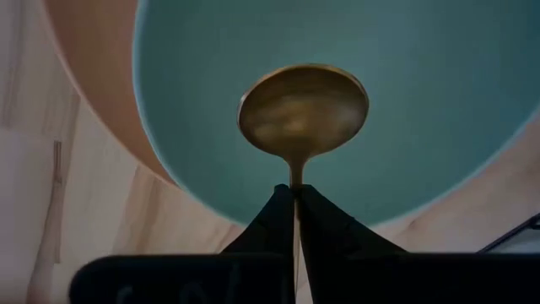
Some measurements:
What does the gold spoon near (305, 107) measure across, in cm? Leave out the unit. 4.4
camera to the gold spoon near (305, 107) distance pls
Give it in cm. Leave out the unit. 10.7
